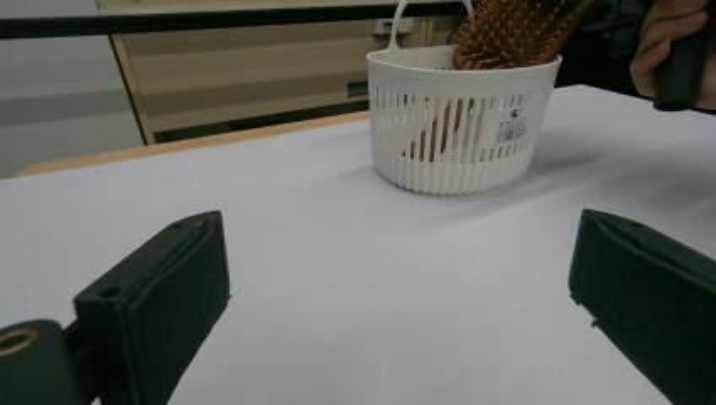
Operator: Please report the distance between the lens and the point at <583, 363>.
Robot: Around 0.168 meters.
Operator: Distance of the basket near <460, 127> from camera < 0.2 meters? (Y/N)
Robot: N.
